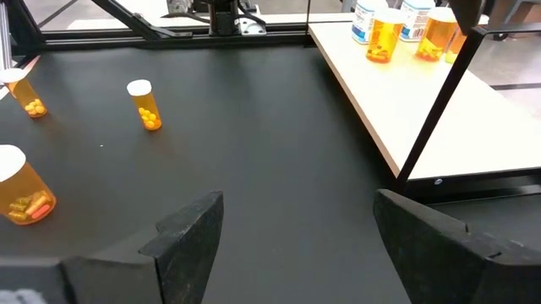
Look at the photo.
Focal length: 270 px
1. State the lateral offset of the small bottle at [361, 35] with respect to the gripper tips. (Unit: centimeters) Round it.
right by 14 centimeters
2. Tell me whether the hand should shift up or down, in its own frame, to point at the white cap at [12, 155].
down
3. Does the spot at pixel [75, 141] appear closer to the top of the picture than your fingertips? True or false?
true
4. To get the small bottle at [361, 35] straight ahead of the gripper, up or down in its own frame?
up
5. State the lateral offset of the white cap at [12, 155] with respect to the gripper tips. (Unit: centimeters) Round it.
left by 24 centimeters
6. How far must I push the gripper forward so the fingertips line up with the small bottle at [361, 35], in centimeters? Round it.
~40 centimeters
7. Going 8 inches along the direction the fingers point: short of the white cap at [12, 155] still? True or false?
false
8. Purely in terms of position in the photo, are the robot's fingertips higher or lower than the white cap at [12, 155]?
lower
